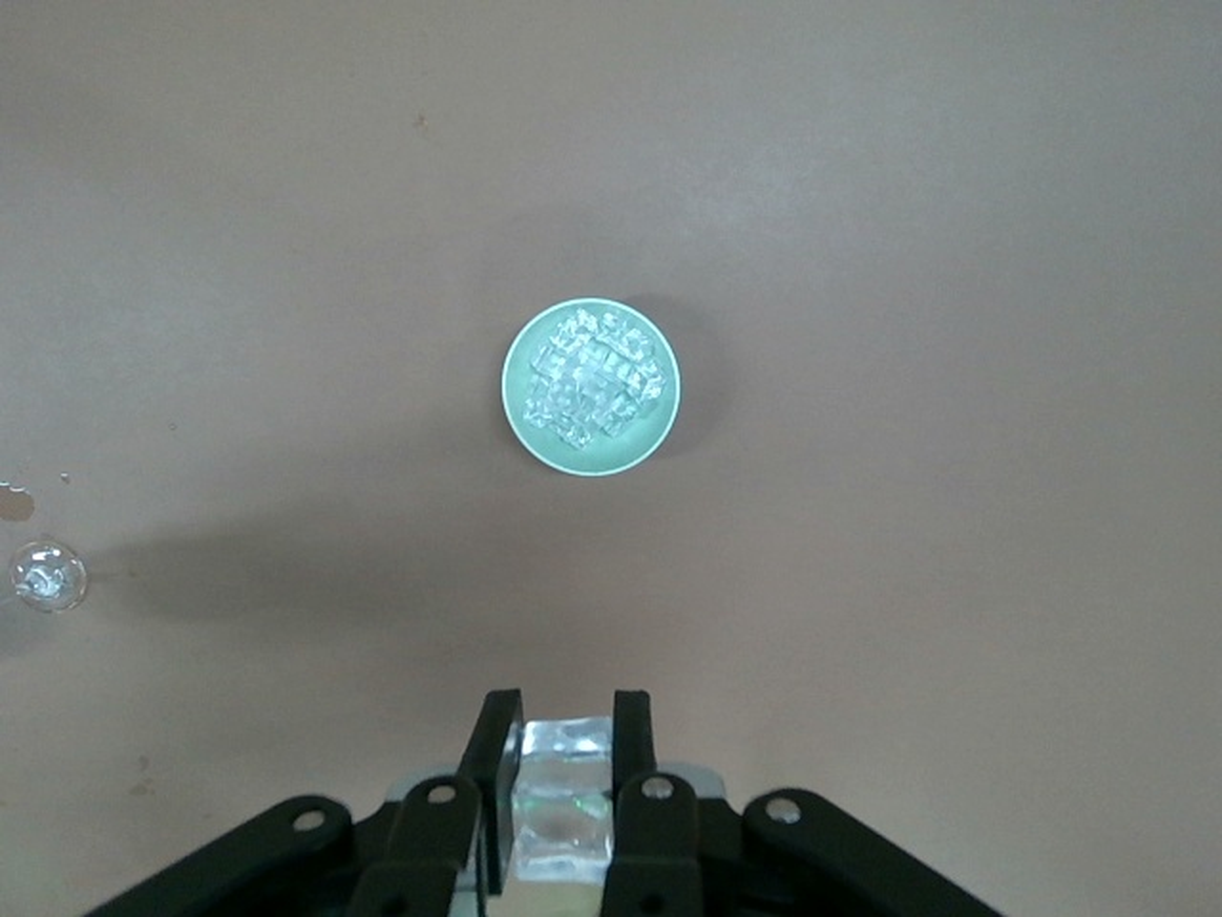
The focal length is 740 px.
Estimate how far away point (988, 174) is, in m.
0.551
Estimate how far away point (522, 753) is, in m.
0.151
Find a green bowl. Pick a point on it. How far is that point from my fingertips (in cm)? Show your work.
Where the fingertips would meet: pixel (566, 730), depth ≈ 16.4 cm
Green bowl: pixel (590, 388), depth ≈ 57.6 cm
Ahead = object depth − fingertip depth = 57.6 − 16.4 = 41.2 cm
Right of the fingertips ≈ -0.8 cm
Down from the fingertips ≈ -11.6 cm
Total distance = √(ahead² + right² + down²) = √(41.2² + (-0.8)² + (-11.6)²) = 42.8 cm
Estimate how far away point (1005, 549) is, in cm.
61.6
